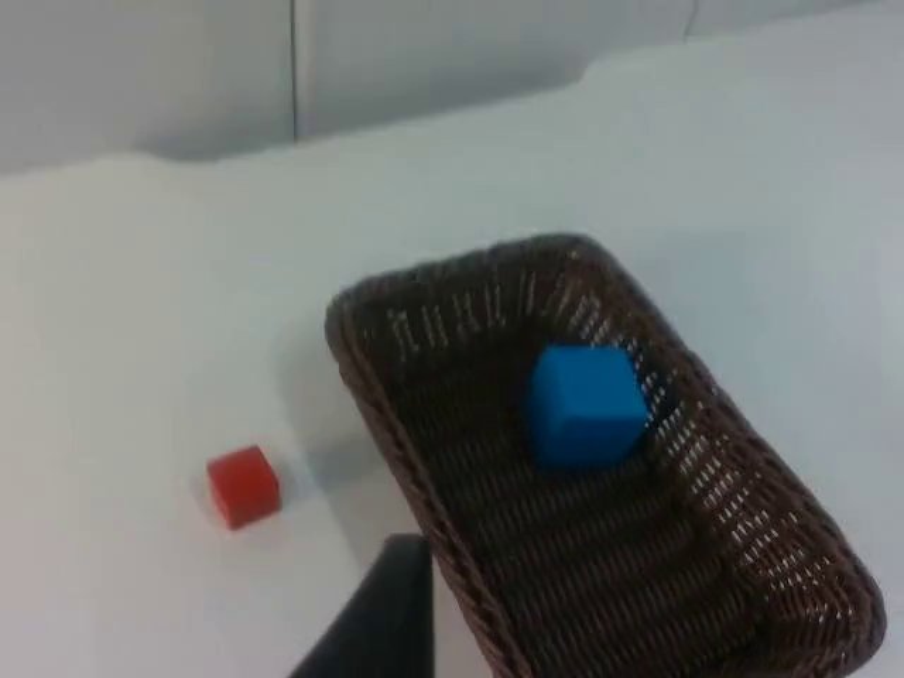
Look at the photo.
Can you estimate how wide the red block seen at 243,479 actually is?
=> Approximately 3.3 centimeters
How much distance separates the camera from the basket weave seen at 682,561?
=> Approximately 47.6 centimeters
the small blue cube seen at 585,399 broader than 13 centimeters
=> No
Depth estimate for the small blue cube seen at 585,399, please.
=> Approximately 46.5 centimeters
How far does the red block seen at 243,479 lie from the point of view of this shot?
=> Approximately 45.2 centimeters
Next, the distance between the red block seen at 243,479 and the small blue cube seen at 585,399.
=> Approximately 18.5 centimeters
